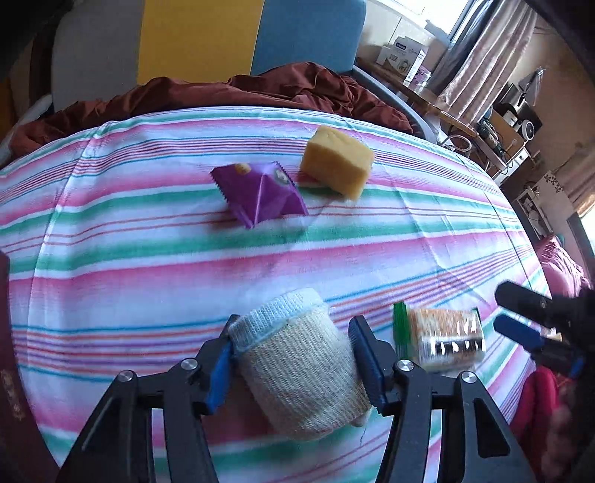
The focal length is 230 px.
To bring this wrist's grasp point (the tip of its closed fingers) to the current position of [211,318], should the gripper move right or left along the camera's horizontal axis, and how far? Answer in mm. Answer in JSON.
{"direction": "left", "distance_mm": 48}

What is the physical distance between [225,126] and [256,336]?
225 mm

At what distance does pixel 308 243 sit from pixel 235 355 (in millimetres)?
100

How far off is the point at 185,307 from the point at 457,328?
200 millimetres

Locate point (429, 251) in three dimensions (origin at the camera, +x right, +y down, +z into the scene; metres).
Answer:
(0.138, -0.009, 0.208)

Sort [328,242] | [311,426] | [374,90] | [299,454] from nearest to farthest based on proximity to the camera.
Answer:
[311,426]
[299,454]
[328,242]
[374,90]

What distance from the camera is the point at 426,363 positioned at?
127mm

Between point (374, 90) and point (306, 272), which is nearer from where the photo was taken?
point (306, 272)

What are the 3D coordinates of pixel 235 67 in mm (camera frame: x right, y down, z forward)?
(-189, -609, 512)

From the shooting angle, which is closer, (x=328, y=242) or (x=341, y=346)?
(x=341, y=346)

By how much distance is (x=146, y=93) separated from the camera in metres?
0.19

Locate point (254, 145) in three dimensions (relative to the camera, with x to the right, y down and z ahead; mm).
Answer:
(-42, -116, 207)

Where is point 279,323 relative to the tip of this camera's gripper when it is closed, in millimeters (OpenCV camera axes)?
(-6, -10, -41)

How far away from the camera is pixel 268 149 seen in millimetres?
210

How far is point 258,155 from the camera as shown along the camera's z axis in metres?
0.20

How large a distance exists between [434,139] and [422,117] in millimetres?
275

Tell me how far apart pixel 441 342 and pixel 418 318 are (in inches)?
1.12

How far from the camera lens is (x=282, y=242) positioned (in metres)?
0.16

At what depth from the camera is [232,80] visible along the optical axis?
356 millimetres

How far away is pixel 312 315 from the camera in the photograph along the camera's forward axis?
0.09m

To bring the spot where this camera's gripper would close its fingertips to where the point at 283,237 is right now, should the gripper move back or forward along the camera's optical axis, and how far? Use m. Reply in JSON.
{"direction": "forward", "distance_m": 0.034}

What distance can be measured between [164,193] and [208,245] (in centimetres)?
6.4

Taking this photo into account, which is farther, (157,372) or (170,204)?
(170,204)

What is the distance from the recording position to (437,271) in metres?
0.20

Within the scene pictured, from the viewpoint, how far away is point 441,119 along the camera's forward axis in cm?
65.7

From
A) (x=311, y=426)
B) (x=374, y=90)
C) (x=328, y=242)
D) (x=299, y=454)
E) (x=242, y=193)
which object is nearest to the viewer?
(x=311, y=426)

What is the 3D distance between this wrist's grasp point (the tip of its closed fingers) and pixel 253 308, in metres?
0.03
